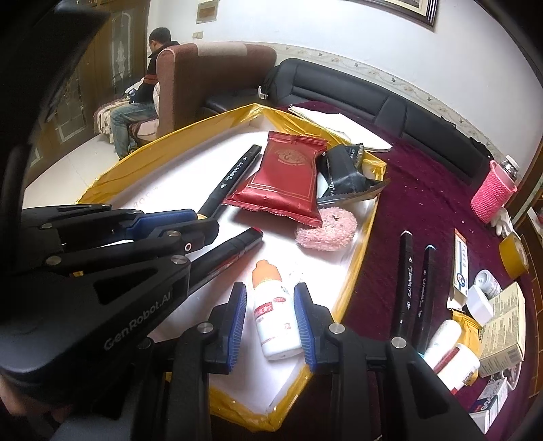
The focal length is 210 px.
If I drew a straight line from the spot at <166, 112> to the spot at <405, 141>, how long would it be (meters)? 1.246
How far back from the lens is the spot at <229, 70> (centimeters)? 105.0
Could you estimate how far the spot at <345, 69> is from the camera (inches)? 44.3
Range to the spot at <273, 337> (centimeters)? 10.3
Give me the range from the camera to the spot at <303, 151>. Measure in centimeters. 23.9
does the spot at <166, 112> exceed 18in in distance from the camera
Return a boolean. True
